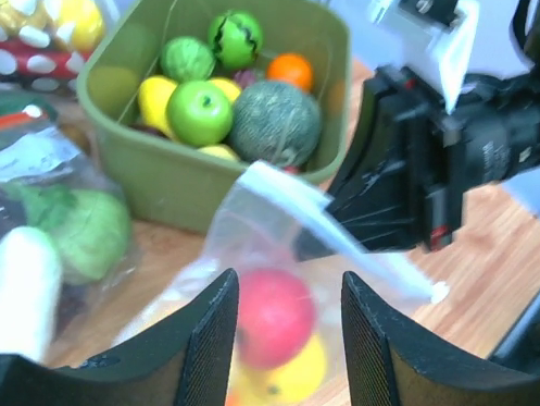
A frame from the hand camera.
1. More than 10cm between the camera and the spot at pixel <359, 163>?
yes
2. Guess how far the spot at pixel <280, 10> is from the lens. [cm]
around 65.3cm
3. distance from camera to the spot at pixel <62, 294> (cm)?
around 41.1cm
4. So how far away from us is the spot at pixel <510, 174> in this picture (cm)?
around 23.9cm
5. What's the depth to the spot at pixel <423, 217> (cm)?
around 24.7cm
